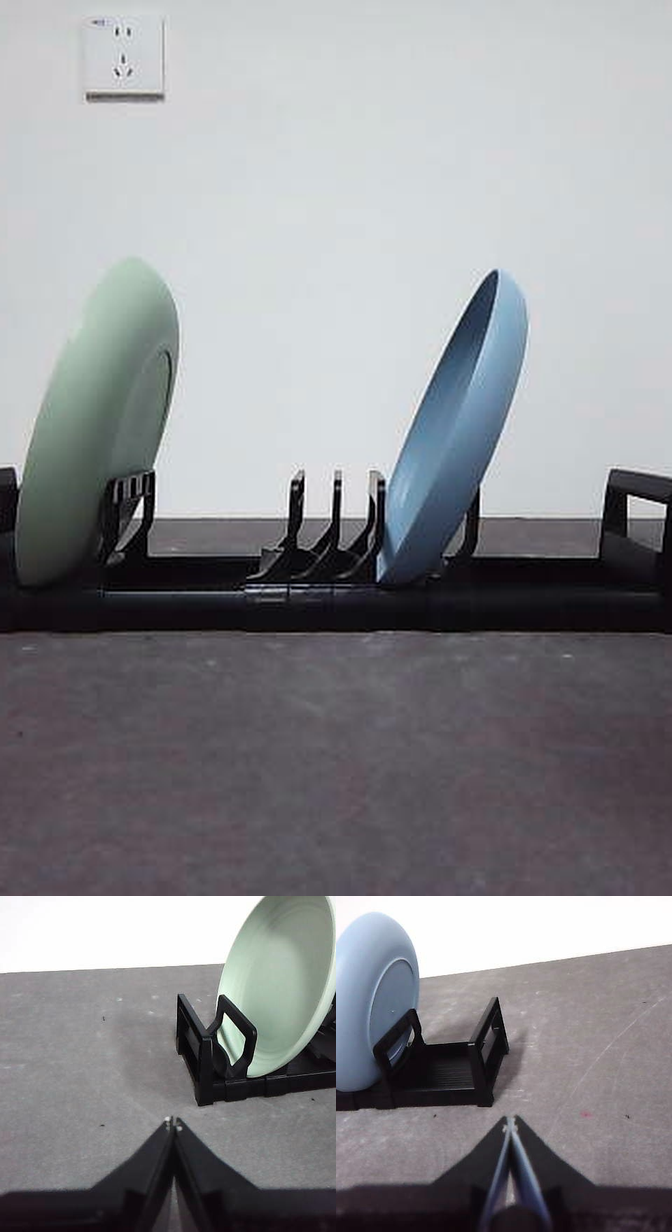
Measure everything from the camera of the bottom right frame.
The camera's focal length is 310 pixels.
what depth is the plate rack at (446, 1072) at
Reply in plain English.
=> Maybe 41 cm.
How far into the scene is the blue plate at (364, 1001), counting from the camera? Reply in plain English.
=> It's 29 cm away.
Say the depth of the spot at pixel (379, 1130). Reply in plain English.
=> Looks like 34 cm.
